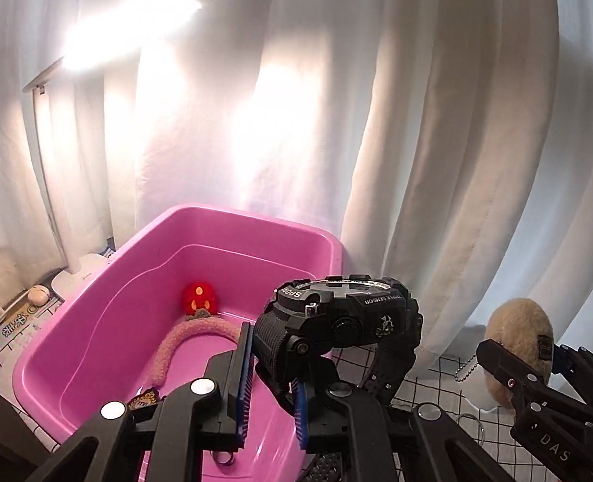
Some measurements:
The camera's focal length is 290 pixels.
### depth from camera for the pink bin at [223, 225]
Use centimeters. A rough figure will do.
42 centimetres

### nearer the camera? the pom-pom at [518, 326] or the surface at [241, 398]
the surface at [241, 398]

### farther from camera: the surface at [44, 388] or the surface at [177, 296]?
the surface at [177, 296]

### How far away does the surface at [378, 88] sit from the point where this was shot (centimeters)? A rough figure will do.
27 centimetres

